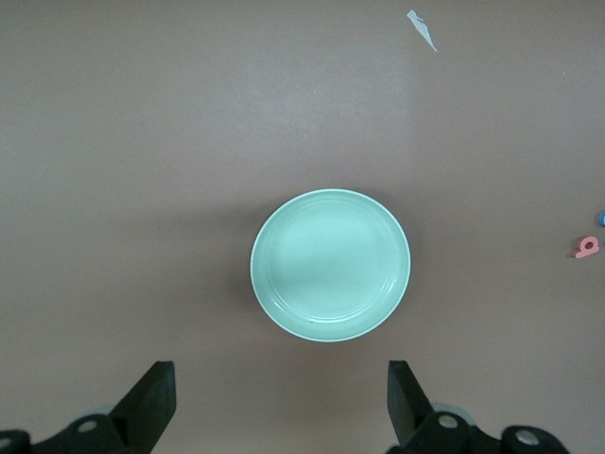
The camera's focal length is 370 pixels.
Ignoring sideways offset, the green plate at pixel [331, 264] is ahead of the fingertips along the tool axis by 12.1 inches.
Horizontally, the green plate at pixel [331, 264] is offset from the gripper to the right.
